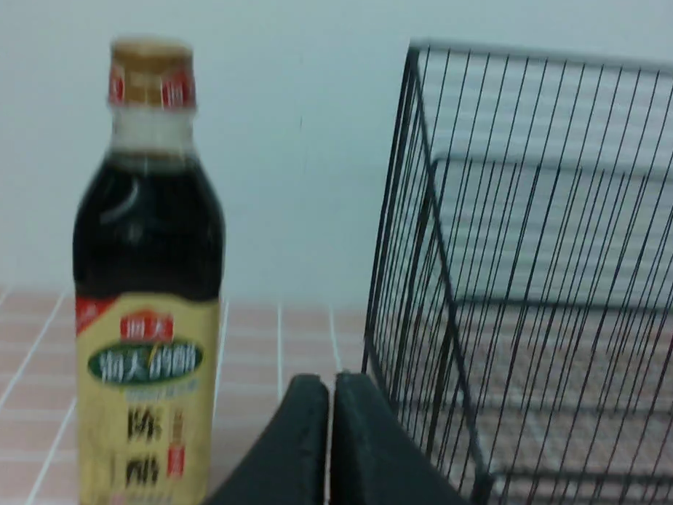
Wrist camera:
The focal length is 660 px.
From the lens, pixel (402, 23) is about 48.1 cm away.
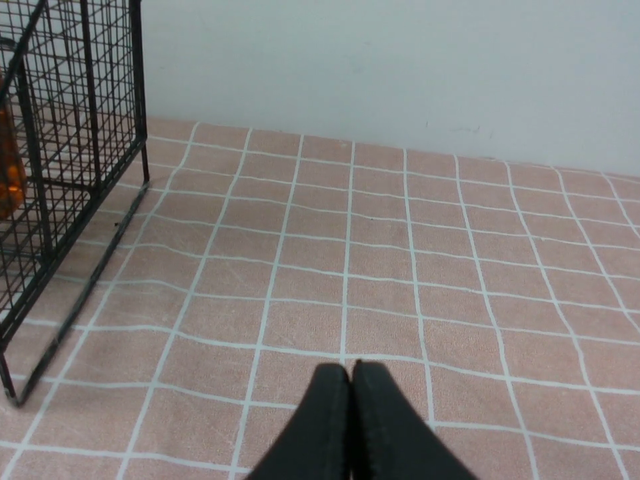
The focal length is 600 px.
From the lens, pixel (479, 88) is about 55.8 cm away.
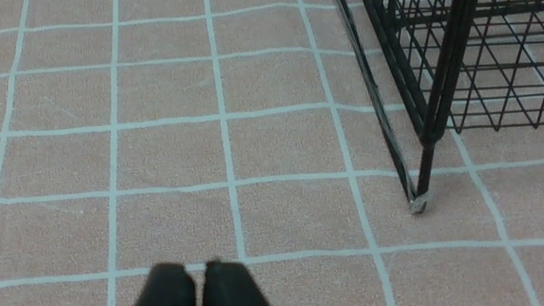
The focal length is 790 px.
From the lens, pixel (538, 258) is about 32.8 cm away.
